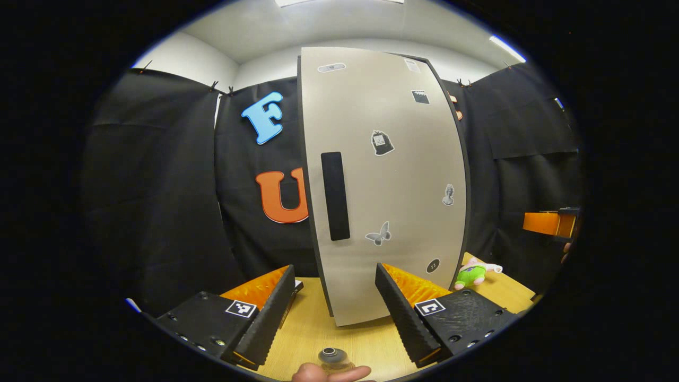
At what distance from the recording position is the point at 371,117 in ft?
1.00

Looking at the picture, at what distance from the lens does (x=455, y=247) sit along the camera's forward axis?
339 millimetres

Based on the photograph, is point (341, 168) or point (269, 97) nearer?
point (341, 168)

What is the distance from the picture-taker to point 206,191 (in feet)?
2.22

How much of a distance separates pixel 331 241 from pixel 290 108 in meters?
0.82

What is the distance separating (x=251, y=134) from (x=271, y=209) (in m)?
0.48

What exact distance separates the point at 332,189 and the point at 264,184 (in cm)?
58.3

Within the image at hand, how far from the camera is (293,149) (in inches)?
31.03

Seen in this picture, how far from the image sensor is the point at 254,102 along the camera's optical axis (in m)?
0.78

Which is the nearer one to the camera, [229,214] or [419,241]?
[419,241]

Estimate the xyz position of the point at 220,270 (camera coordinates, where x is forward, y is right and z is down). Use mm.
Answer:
(665, -633, 472)

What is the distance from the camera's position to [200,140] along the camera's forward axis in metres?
0.64

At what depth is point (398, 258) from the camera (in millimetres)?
334

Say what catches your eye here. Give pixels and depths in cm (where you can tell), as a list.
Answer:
- long black handle (335, 196): 31.4 cm
- wooden table (313, 329)
- cabinet (392, 201): 32.2 cm

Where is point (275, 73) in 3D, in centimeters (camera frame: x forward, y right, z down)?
(78.6, -40.9, -88.9)

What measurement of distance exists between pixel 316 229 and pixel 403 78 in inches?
17.37

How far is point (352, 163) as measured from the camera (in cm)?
31.2

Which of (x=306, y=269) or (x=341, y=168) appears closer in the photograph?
(x=341, y=168)
